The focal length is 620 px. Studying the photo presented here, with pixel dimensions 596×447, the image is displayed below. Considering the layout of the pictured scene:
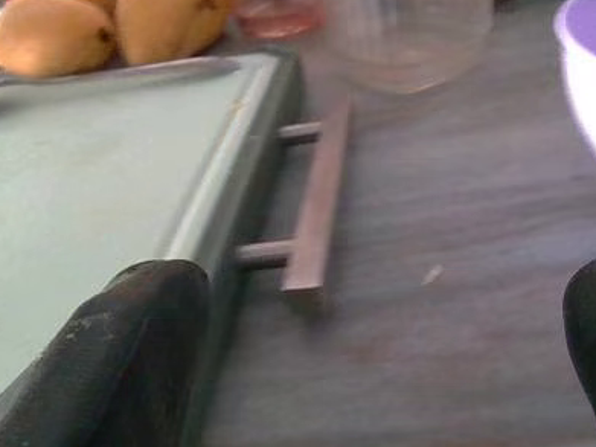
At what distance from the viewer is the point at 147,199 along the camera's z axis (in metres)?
0.239

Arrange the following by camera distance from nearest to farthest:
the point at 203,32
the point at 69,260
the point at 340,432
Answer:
the point at 340,432
the point at 69,260
the point at 203,32

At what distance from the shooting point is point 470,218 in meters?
0.219

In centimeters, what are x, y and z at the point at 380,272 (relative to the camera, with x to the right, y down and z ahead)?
(2.8, 1.6, 20.5)

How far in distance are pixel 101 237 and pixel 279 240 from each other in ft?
0.204

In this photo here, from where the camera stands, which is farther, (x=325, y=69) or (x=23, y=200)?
(x=325, y=69)

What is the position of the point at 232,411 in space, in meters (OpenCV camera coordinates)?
(-0.018, 0.052, 0.170)

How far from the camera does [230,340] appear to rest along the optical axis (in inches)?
7.59

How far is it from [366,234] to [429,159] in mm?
55

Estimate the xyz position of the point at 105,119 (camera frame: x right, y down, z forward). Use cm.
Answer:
(-9.3, -5.0, 31.3)

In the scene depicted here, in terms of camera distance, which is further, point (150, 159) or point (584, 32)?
point (150, 159)

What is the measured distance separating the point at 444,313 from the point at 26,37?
32.9 cm

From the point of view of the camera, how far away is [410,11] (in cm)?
29.9

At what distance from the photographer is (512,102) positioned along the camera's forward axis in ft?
0.943

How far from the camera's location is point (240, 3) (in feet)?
1.456

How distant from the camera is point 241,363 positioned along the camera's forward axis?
0.184 metres

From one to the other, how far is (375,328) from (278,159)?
107 millimetres

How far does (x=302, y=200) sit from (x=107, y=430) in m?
0.182

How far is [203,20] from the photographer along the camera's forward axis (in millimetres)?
418

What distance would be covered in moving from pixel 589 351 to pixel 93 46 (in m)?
0.365

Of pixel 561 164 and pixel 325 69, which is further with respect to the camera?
pixel 325 69

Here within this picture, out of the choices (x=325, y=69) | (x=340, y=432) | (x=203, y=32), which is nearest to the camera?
(x=340, y=432)

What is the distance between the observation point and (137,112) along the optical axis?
1.034 feet
